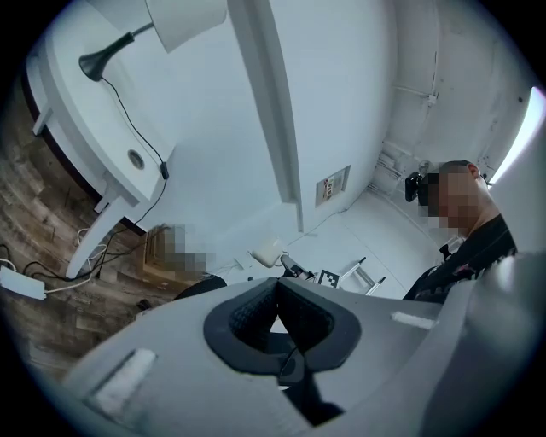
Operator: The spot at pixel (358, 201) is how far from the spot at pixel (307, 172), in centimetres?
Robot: 159.8 centimetres
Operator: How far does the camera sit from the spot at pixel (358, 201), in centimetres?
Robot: 208.4 centimetres
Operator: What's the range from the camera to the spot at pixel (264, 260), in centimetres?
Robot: 40.8 centimetres
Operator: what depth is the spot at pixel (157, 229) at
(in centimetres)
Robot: 78.1 centimetres
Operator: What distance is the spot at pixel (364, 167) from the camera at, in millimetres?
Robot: 1557 millimetres
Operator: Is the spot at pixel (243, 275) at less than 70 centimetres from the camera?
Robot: no
